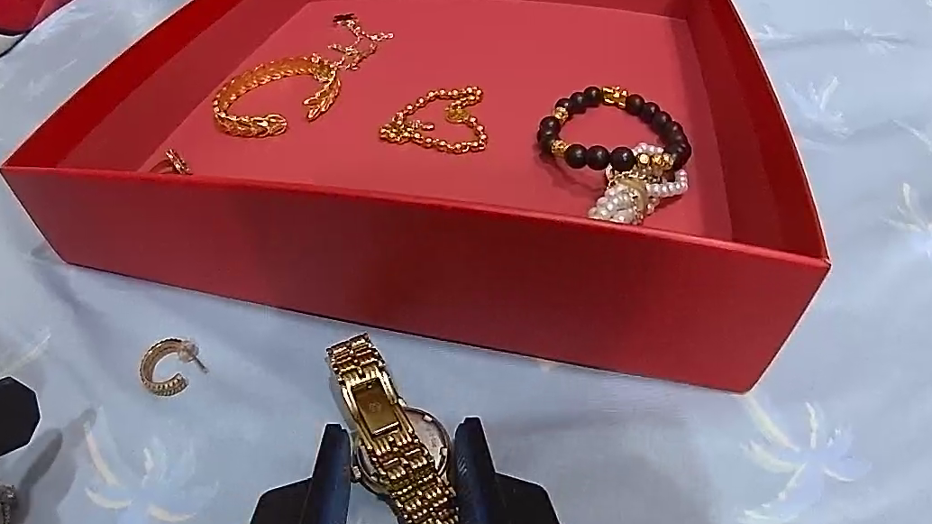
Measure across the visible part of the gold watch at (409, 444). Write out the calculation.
Physical size ~ 2.3 cm
Endpoints: (362, 483), (437, 422)
Size in the image = sqrt((437 - 362)**2 + (483 - 422)**2) = 97 px
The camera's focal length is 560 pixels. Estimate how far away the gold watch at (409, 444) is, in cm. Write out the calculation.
Distance = focal length * physical size / size in the image = 560 * 2.3 / 97 = 13.3 cm
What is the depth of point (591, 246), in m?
0.104
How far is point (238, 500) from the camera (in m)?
0.125
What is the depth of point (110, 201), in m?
0.145
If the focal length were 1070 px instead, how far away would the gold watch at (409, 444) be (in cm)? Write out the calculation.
Distance = focal length * physical size / size in the image = 1070 * 2.3 / 97 = 25.4 cm
